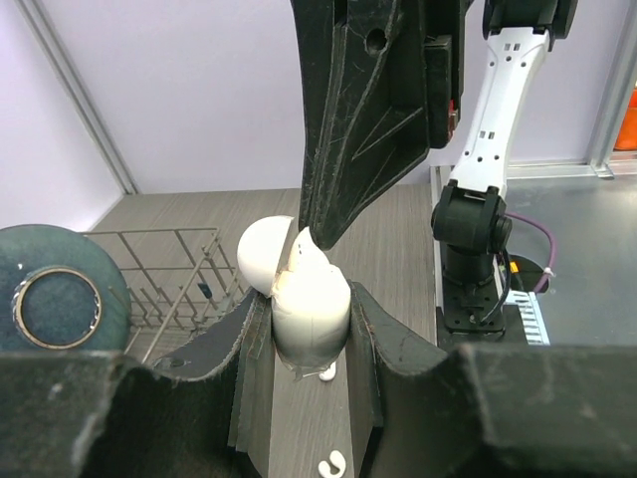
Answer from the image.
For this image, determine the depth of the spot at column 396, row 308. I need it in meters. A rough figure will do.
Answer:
The spot at column 396, row 308 is at a depth of 0.54 meters.
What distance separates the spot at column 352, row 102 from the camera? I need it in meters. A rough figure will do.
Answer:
The spot at column 352, row 102 lies at roughly 0.15 meters from the camera.
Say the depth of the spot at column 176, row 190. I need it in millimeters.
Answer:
The spot at column 176, row 190 appears at a camera distance of 958 millimeters.
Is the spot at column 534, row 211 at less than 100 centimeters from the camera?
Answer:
Yes.
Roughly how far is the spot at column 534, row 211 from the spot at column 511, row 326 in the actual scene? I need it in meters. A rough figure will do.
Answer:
The direct distance between the spot at column 534, row 211 and the spot at column 511, row 326 works out to 0.25 meters.
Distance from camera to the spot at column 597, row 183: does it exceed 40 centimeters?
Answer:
Yes.
